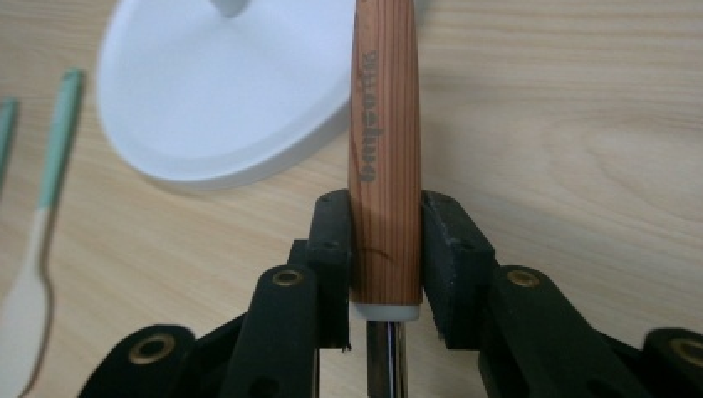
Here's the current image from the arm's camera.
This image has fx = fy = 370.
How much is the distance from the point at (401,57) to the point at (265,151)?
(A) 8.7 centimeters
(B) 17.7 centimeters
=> A
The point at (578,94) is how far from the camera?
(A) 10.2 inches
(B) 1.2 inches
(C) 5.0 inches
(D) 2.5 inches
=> C
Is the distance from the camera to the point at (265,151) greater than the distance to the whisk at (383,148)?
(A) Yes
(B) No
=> A
